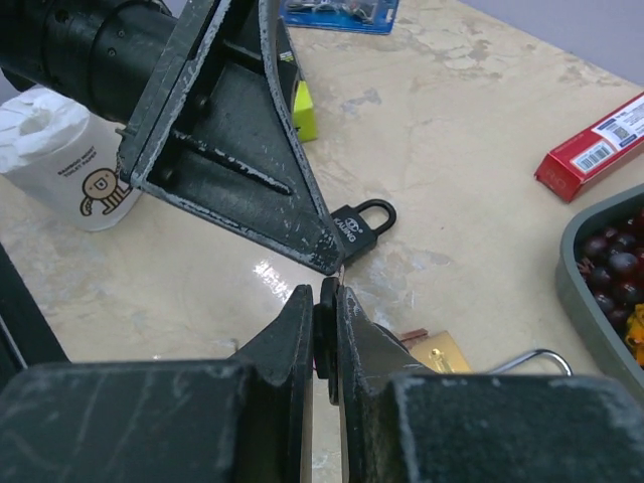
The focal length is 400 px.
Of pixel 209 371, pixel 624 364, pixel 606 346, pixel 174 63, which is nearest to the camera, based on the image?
pixel 209 371

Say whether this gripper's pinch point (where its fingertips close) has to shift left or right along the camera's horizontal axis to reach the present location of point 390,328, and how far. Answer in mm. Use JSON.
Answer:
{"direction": "right", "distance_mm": 58}

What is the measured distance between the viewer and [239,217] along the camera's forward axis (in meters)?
0.16

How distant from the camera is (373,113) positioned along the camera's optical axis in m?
0.50

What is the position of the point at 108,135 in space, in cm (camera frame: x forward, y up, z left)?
(40.0, 11.5, 22.6)

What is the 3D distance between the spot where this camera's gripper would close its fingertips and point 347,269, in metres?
0.25

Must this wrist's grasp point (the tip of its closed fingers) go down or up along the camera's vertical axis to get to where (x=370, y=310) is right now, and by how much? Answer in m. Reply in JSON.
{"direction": "down", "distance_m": 0.042}

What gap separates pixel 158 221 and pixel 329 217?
0.35 metres

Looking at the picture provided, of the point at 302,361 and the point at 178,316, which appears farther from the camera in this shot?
the point at 178,316

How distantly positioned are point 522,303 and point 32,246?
0.53 metres

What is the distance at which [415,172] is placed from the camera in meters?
0.45

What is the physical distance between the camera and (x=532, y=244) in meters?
0.40

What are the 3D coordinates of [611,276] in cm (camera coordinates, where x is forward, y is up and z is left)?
(32.6, -2.4, -23.5)

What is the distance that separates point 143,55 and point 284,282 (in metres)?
0.26

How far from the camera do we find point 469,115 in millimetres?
492

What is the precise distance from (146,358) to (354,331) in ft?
1.11

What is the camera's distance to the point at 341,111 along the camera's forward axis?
50.9 cm

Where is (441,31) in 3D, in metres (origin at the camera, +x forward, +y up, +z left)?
(0.575, 0.316, -0.163)

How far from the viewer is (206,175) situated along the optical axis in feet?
0.51

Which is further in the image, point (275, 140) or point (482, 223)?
point (482, 223)

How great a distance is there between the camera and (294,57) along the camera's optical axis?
19.31 inches

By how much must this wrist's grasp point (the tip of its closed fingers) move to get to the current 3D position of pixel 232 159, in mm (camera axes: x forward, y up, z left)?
(1, 51, 35)

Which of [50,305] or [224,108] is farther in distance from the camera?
[50,305]

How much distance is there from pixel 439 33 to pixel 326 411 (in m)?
0.54

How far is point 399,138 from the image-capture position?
18.93 inches

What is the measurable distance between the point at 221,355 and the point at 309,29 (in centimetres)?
49.4

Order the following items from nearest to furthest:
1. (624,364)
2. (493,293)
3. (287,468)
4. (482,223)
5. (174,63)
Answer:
(287,468)
(174,63)
(624,364)
(493,293)
(482,223)
